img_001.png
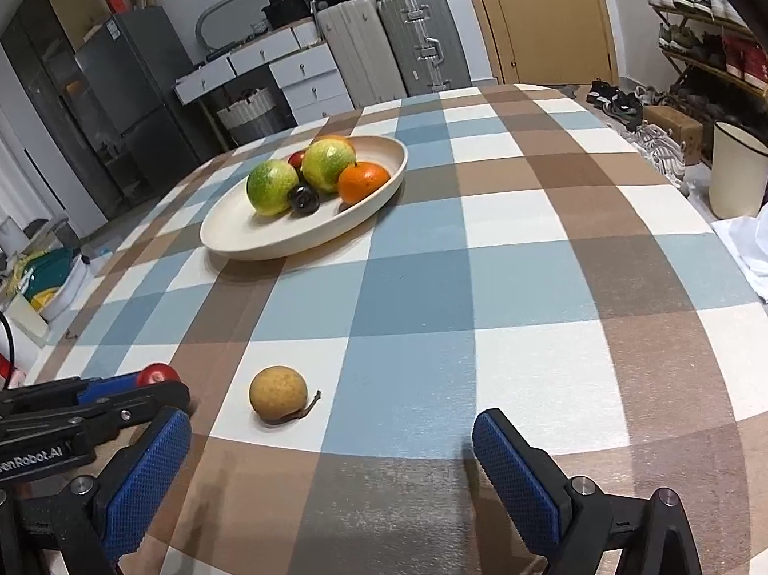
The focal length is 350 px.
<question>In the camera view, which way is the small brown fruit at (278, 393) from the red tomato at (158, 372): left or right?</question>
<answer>Right.</answer>
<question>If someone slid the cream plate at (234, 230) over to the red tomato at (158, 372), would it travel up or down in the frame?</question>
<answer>Down.</answer>
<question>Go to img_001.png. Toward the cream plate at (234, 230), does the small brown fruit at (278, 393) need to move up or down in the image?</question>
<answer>Up.</answer>
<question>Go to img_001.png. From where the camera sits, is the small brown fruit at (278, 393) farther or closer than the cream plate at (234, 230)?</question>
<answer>Closer.</answer>
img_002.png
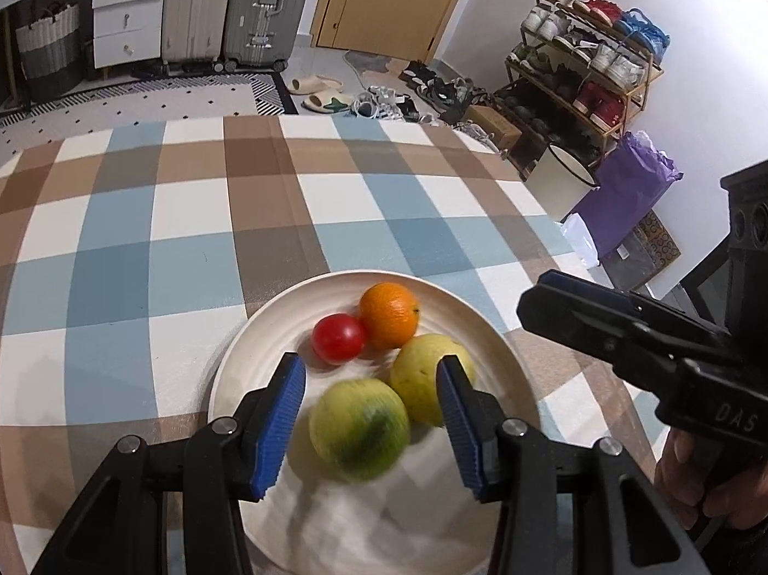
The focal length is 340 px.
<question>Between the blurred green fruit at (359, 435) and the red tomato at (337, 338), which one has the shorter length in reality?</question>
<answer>The red tomato.</answer>
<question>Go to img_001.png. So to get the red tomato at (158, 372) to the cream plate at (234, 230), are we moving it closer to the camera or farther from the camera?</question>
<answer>Farther.</answer>
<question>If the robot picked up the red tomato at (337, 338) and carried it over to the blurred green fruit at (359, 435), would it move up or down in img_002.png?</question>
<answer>Down.</answer>
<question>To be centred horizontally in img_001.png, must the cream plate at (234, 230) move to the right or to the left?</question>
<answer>Right.</answer>
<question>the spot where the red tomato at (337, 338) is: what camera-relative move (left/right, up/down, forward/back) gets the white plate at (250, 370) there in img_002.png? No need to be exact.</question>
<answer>Right 5 cm; up 2 cm; forward 1 cm.</answer>
